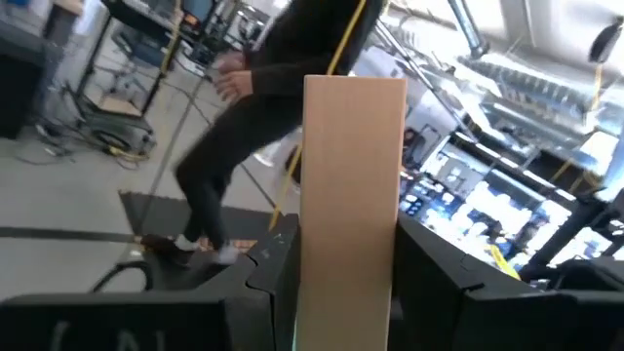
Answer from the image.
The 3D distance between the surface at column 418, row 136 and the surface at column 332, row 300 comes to 523 cm.
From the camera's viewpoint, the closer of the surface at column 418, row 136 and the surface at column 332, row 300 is the surface at column 332, row 300.
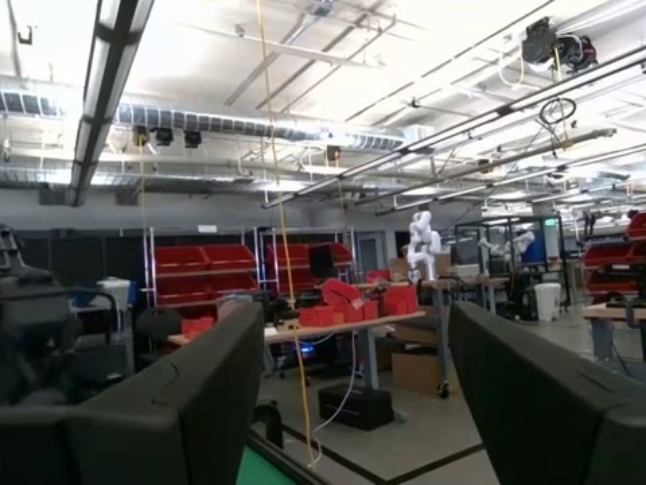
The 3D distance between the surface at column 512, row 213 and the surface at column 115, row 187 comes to 461 cm.
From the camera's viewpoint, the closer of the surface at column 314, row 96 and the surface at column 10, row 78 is the surface at column 10, row 78.
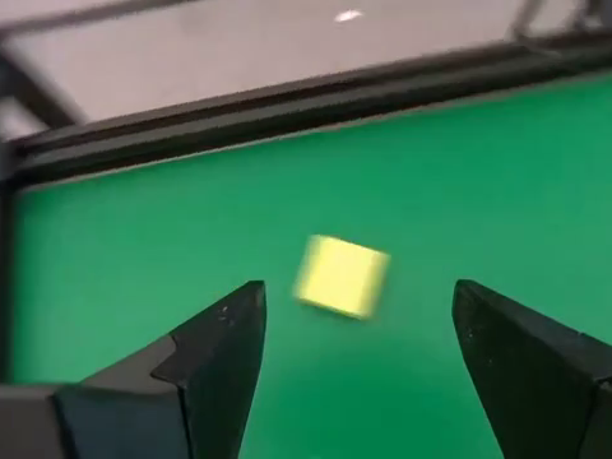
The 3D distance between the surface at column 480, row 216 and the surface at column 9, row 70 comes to 26 cm.
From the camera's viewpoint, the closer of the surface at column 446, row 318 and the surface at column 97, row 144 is the surface at column 446, row 318.
